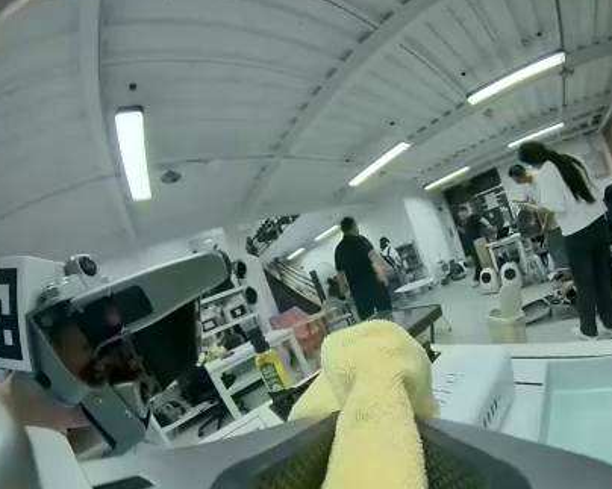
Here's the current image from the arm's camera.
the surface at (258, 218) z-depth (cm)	461.5
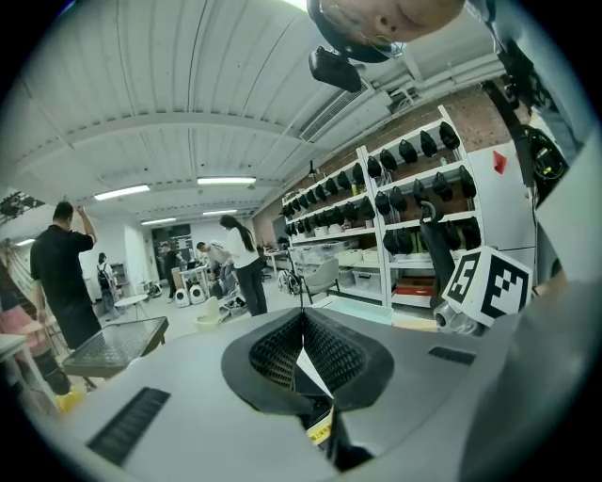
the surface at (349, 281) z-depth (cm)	204.5
